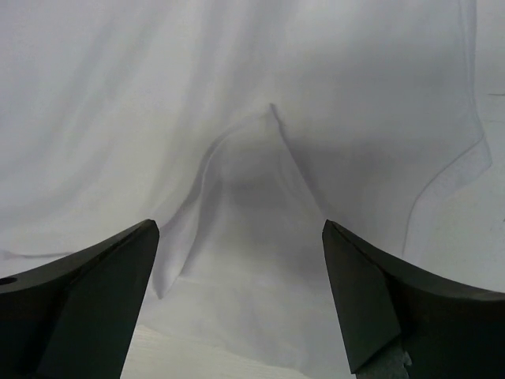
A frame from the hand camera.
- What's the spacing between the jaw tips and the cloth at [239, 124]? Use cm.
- 8 centimetres
